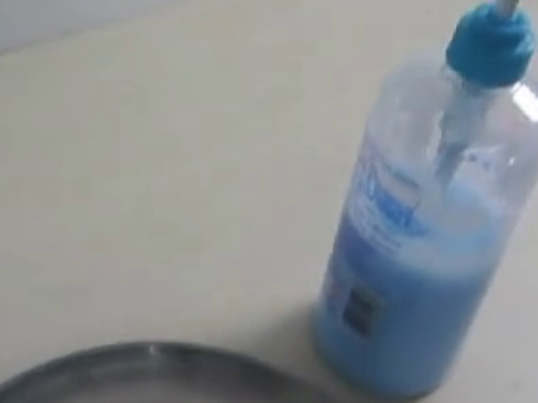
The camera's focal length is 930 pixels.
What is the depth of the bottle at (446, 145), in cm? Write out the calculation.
Physical span ≈ 8.0 cm
Opposite edges: (372, 113), (533, 182)
Apparent span = √((533 - 372)² + (182 - 113)²) = 175 px
Distance from the camera = focal length · physical span / apparent span = 930 · 8.0 / 175 = 42.5 cm
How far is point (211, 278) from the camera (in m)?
0.574
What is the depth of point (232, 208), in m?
0.620
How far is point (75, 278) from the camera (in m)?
0.562
